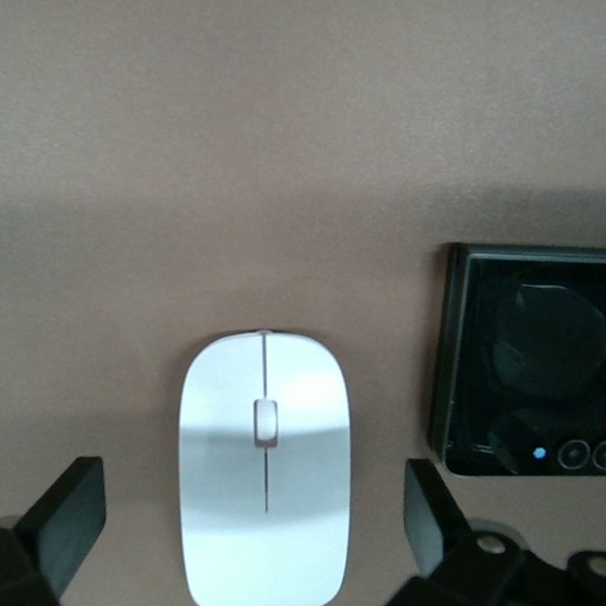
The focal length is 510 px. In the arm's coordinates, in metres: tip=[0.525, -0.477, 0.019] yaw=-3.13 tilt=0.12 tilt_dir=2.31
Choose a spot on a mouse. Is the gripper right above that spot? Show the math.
Mouse: pixel (263, 402)
Spot straight below the gripper: (254, 482)
Gap right in the image: about 0.003 m
Gap up in the image: about 0.027 m
Image right, in the arm's axes = (cos(yaw), sin(yaw)) = (cos(-3.13), sin(-3.13)) = (-1.000, -0.012)
Image up, in the arm's axes = (-sin(yaw), cos(yaw)) = (0.012, -1.000)
Move = gap right * image right + gap up * image up = 0.003 * (-1.000, -0.012) + 0.027 * (0.012, -1.000) = (-0.003, -0.027) m
Goal = tip + move = (0.525, -0.477) + (-0.003, -0.027) = (0.522, -0.504) m
Distance to move = sqrt((-0.003)^2 + (-0.027)^2) = 0.027 m
Lined up (within 0.02 m)? 0.027 >= 0.02, so no
